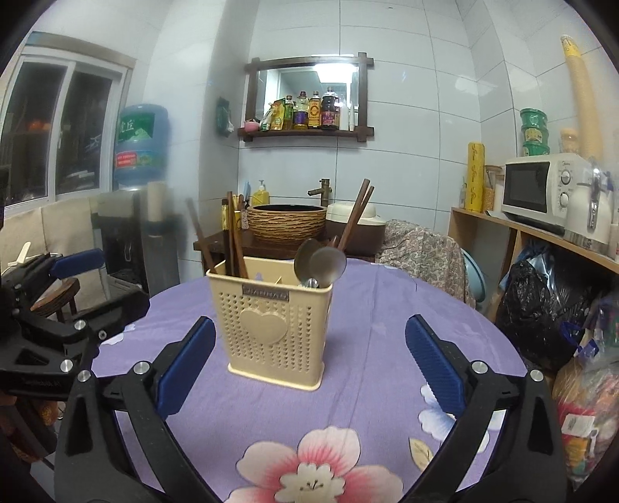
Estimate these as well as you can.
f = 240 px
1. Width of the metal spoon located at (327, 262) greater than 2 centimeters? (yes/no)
Yes
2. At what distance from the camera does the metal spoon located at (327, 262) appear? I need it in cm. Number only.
22.3
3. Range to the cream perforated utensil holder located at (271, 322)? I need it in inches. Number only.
9.8
